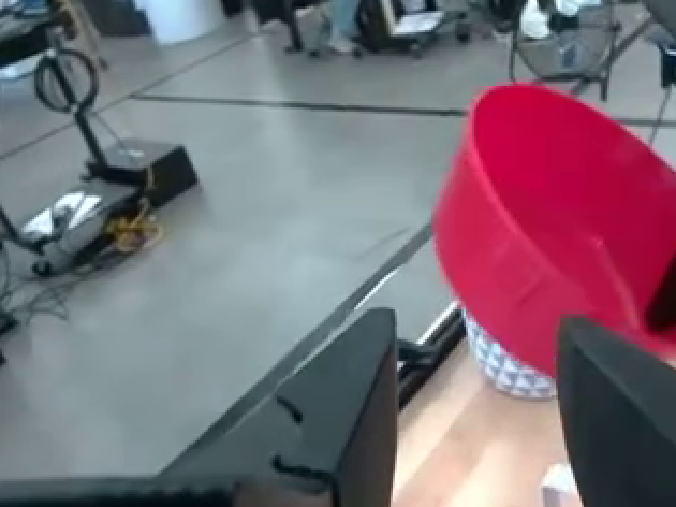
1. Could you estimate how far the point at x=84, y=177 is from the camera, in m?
Roughly 3.585 m.
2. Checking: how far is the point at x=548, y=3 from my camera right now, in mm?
Close to 3931 mm.
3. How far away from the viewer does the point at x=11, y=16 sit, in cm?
Around 297.6 cm.
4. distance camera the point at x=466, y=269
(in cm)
Approximately 21.5 cm.
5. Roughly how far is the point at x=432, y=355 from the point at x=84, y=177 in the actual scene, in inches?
approx 127.5 in
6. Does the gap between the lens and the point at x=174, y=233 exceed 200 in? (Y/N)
N.
